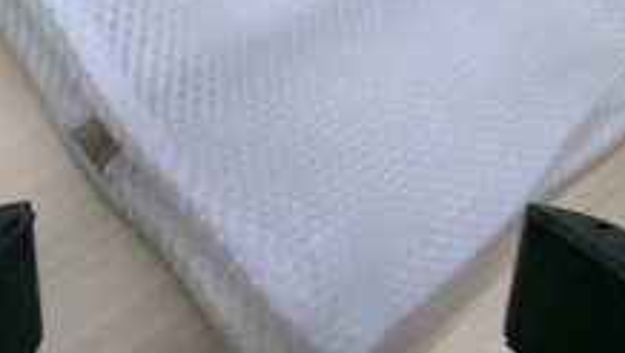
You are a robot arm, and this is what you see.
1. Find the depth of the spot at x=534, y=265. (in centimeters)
10.1 centimeters
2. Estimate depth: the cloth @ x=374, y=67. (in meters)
0.195 meters
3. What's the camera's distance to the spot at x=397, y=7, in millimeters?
209 millimeters
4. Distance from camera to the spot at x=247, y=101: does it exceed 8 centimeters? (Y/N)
Y
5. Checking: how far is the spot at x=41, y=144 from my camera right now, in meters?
0.173 meters
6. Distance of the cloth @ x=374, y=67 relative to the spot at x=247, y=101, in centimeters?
4.3 centimeters
